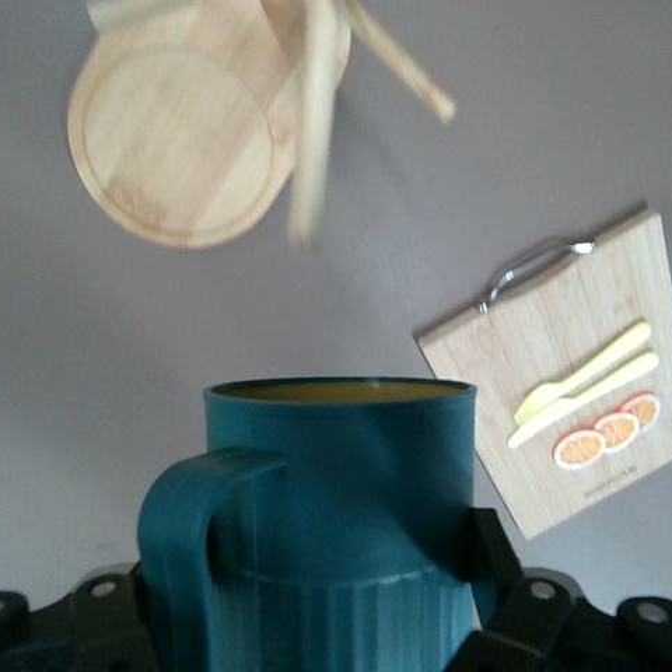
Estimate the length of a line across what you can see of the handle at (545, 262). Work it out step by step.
Actual size ≈ 10.5 cm
Edges: (479, 301), (582, 241)
Size in the image = √((582 − 479)² + (301 − 241)²) = 119 px
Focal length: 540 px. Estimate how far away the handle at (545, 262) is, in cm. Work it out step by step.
Distance from the camera = focal length × actual size ÷ size in the image = 540 × 10.5 ÷ 119 = 47.6 cm
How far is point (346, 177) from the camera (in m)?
0.41
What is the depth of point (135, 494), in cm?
50.0
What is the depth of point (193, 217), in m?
0.38
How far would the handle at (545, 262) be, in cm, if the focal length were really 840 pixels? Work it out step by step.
Distance from the camera = focal length × actual size ÷ size in the image = 840 × 10.5 ÷ 119 = 74.1 cm
